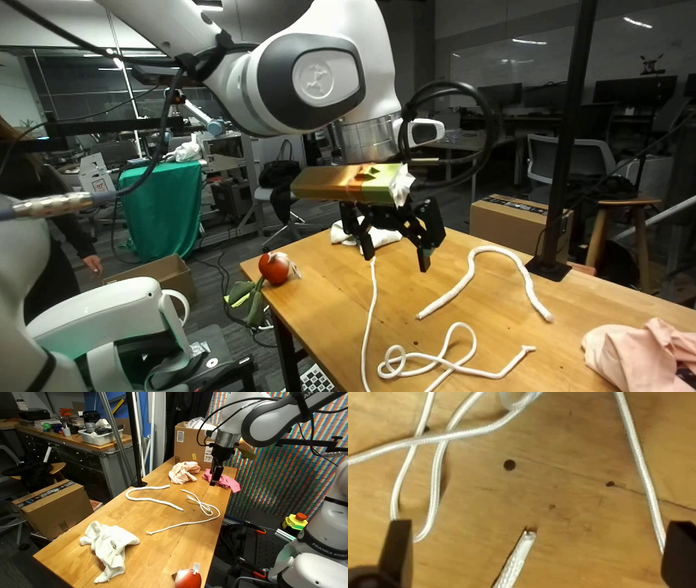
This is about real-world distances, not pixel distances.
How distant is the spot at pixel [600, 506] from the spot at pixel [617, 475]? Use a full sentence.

Measured in 3D, the distance from the spot at pixel [617, 475] to the spot at pixel [600, 506] is 2.9 cm.

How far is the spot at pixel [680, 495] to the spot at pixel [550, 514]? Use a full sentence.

The distance of the spot at pixel [680, 495] from the spot at pixel [550, 514] is about 9.8 cm.

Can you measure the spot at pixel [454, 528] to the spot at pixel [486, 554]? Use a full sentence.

Between the spot at pixel [454, 528] and the spot at pixel [486, 554], the distance is 3.6 cm.

